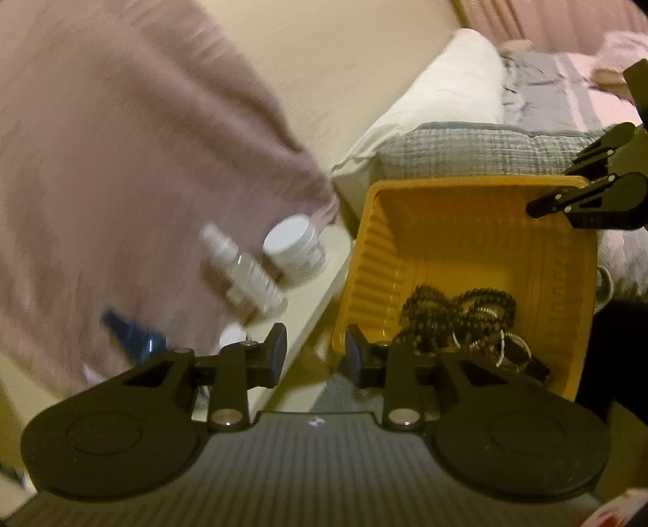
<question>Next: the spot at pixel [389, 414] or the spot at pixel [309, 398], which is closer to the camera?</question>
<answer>spot at pixel [389, 414]</answer>
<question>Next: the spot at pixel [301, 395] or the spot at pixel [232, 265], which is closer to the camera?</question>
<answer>spot at pixel [232, 265]</answer>
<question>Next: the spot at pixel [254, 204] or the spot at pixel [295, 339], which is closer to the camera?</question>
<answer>spot at pixel [295, 339]</answer>
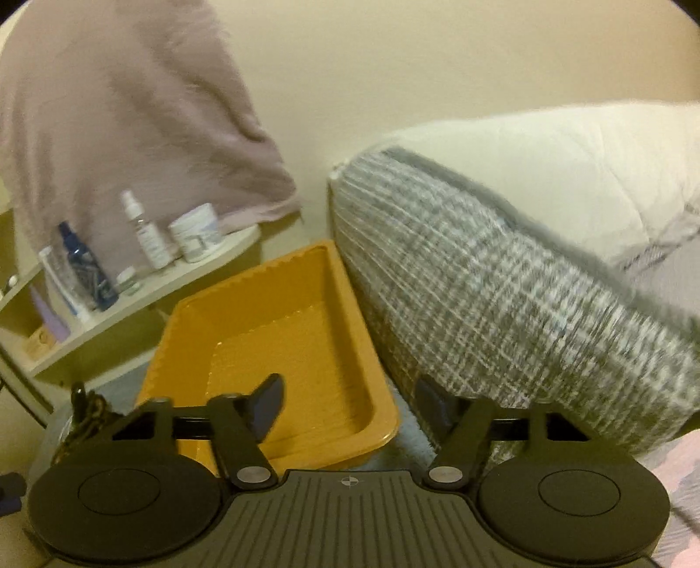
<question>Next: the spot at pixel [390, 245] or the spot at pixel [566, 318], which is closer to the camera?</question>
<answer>spot at pixel [566, 318]</answer>
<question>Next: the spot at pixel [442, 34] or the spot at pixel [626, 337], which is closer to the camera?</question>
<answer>spot at pixel [626, 337]</answer>
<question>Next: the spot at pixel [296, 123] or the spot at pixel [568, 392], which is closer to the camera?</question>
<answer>spot at pixel [568, 392]</answer>
